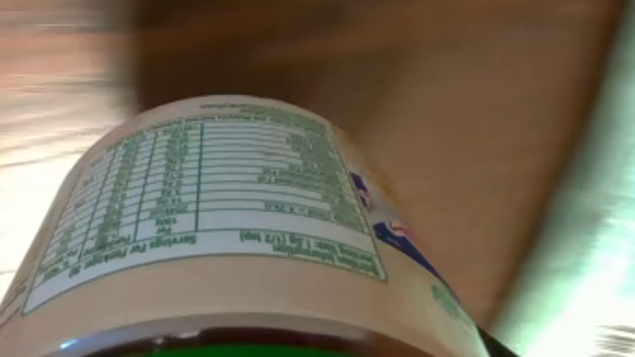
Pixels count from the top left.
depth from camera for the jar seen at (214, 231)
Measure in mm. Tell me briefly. It's 64mm away.
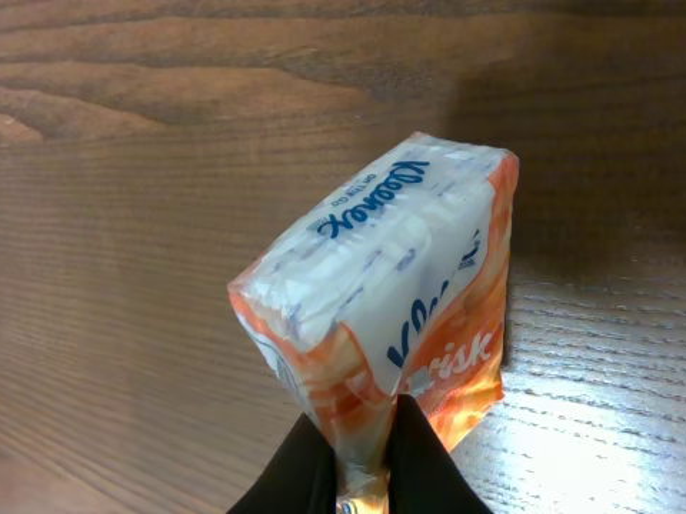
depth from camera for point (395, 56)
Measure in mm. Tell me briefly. It's 128mm away.
